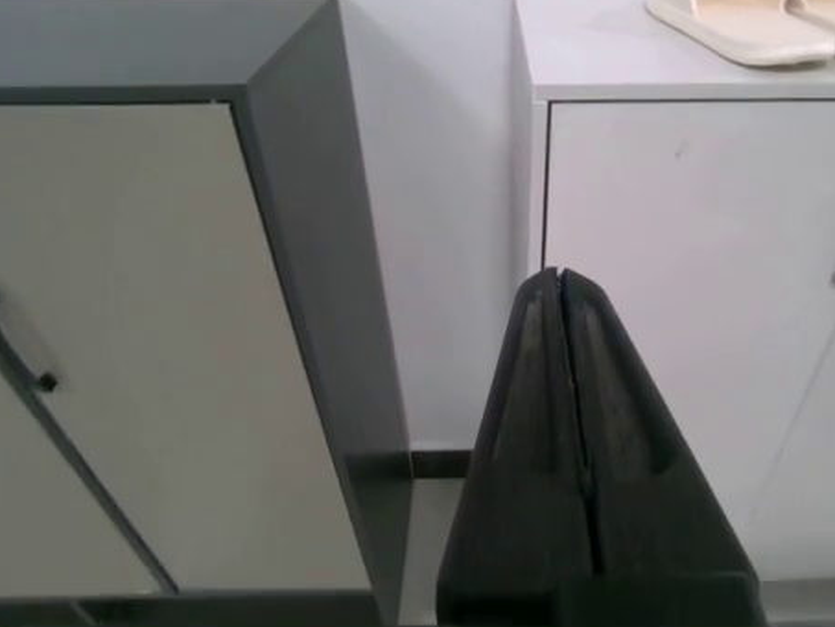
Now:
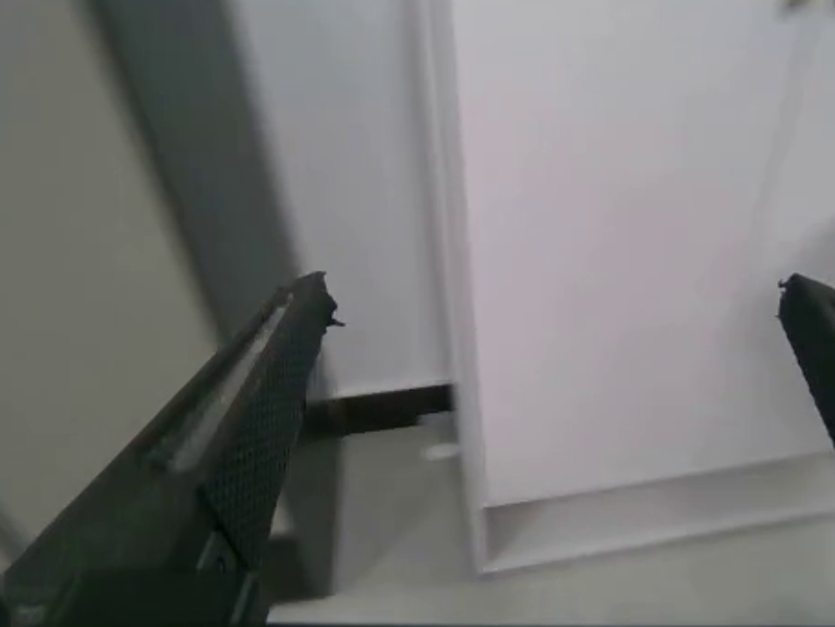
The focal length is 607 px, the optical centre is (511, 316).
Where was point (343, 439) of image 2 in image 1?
[413, 483]
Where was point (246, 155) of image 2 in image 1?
[366, 275]
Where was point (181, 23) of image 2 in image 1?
[335, 198]
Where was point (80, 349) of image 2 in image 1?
[232, 450]
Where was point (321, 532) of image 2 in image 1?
[390, 579]
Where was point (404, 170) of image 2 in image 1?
[494, 281]
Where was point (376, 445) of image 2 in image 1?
[440, 494]
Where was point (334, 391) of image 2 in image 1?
[409, 445]
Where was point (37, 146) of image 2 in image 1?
[232, 327]
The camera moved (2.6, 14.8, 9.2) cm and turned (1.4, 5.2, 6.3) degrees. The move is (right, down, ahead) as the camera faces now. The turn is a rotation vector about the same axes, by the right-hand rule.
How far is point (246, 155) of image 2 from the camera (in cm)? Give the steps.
Same point in image 1: (366, 275)
Lens distortion: small
Without the rotation = (366, 275) rotated by (-1.4, -5.2, -6.3) degrees = (304, 309)
Disparity in y = 309 - 155 = 154 px
Pixels from centre = 309 - 316 = -7 px
Depth = (focal length * move down - pixels from centre * move ahead) / disparity = (607 * 14.8 - (-7) * 9.2) / 154 = (8983.6 - (-64.4)) / 154 = 9048 / 154 = 58.8 cm
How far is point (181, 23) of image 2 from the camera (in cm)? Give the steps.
Same point in image 1: (335, 198)
Lens distortion: small
Without the rotation = (335, 198) rotated by (-1.4, -5.2, -6.3) degrees = (263, 233)
Disparity in y = 233 - 23 = 210 px
Pixels from centre = 233 - 316 = -83 px
Depth = (focal length * move down - pixels from centre * move ahead) / disparity = (607 * 14.8 - (-83) * 9.2) / 210 = (8983.6 - (-763.6)) / 210 = 9747.2 / 210 = 46.4 cm
